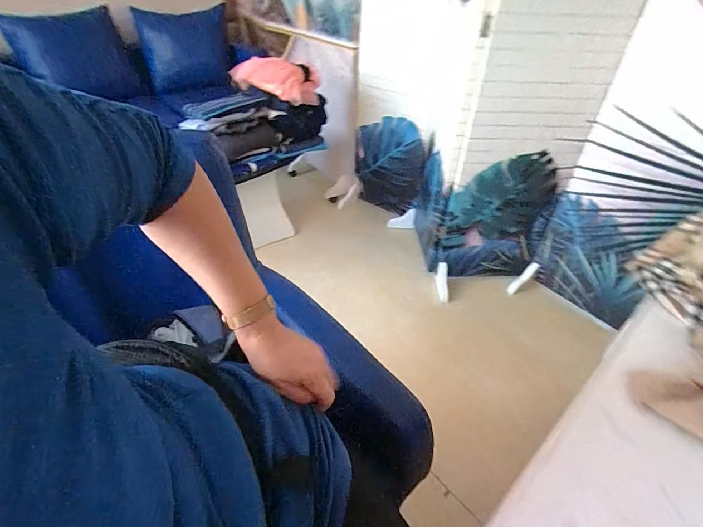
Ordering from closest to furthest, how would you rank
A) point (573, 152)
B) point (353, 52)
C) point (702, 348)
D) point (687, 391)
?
point (687, 391), point (702, 348), point (573, 152), point (353, 52)

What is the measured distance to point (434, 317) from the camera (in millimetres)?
1428

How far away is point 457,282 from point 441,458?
0.68 meters

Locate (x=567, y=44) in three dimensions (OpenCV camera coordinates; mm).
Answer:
(641, -648, 1084)

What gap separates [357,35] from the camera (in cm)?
160.0

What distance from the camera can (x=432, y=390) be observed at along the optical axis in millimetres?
1215

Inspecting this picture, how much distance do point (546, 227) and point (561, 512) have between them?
1338mm

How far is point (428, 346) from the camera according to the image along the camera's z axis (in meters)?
1.32

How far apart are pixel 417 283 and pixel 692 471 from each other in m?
1.27

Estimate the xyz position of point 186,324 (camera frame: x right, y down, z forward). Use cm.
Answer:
(-25.1, 9.3, 55.5)

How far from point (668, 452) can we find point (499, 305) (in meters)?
1.21

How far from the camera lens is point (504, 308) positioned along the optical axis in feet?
4.72

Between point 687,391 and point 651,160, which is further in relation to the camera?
point 651,160

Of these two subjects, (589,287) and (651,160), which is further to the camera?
(589,287)

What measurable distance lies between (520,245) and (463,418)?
716mm

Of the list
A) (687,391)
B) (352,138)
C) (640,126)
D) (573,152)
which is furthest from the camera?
(352,138)

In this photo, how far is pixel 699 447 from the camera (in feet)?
0.95

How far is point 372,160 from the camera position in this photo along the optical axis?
1.86 m

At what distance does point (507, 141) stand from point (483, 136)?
0.09 metres

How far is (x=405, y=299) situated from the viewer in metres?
1.49

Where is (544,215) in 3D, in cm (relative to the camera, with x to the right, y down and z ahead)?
(72.8, -18.0, 137.9)

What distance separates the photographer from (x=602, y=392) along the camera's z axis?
32.4 centimetres

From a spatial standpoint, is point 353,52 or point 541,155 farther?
point 353,52
